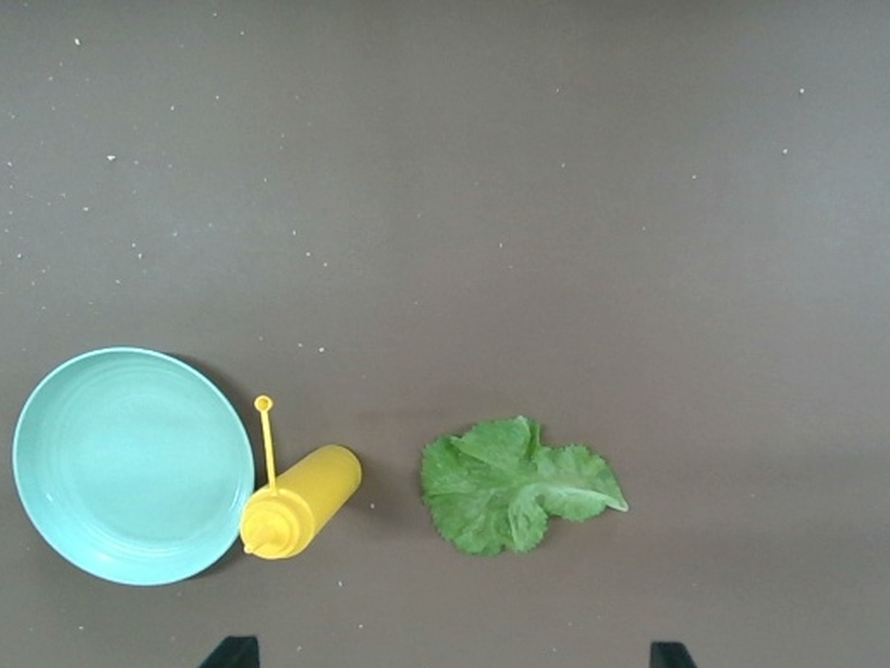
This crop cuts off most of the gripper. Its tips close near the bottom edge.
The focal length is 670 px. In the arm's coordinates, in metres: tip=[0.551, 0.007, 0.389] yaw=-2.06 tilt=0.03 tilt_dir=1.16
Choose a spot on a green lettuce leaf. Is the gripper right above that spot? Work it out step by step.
Green lettuce leaf: pixel (493, 485)
Spot straight below the gripper: (499, 434)
Error right in the image ≈ -0.005 m
Error up in the image ≈ -0.044 m
Image right, in the arm's axes = (cos(yaw), sin(yaw)) = (cos(-2.06), sin(-2.06)) = (-0.470, -0.883)
Image up, in the arm's axes = (-sin(yaw), cos(yaw)) = (0.883, -0.470)
Move = error right × image right + error up × image up = -0.005 × (-0.470, -0.883) + (-0.044) × (0.883, -0.470) = (-0.037, 0.025) m
Target = tip + move = (0.551, 0.007) + (-0.037, 0.025) = (0.514, 0.032) m
Distance to move = √((-0.037)² + 0.025²) = 0.045 m
Lined up (within 0.02 m)? 0.045 ≥ 0.02, so no
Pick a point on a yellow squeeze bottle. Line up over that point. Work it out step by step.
Yellow squeeze bottle: pixel (299, 502)
Spot straight below the gripper: (499, 434)
Error right in the image ≈ -0.123 m
Error up in the image ≈ -0.025 m
Image right, in the arm's axes = (cos(yaw), sin(yaw)) = (cos(-2.06), sin(-2.06)) = (-0.470, -0.883)
Image up, in the arm's axes = (-sin(yaw), cos(yaw)) = (0.883, -0.470)
Move = error right × image right + error up × image up = -0.123 × (-0.470, -0.883) + (-0.025) × (0.883, -0.470) = (0.036, 0.120) m
Target = tip + move = (0.551, 0.007) + (0.036, 0.120) = (0.587, 0.127) m
Distance to move = √(0.036² + 0.120²) = 0.125 m
Already lined up (within 0.02 m)? 0.125 ≥ 0.02, so no
